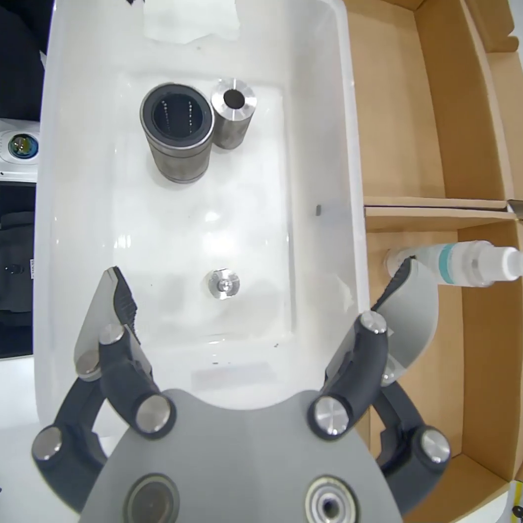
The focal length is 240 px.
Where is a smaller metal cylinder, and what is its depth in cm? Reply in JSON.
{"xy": [233, 100], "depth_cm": 20.0}
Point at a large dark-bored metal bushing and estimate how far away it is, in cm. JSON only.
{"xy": [176, 115], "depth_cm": 18.4}
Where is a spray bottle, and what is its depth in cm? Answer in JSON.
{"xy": [464, 264], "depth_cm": 18.8}
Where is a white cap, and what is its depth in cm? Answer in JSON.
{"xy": [499, 264], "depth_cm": 16.6}
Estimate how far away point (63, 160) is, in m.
0.14
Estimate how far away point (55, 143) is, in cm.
12.5
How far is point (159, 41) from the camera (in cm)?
19.7
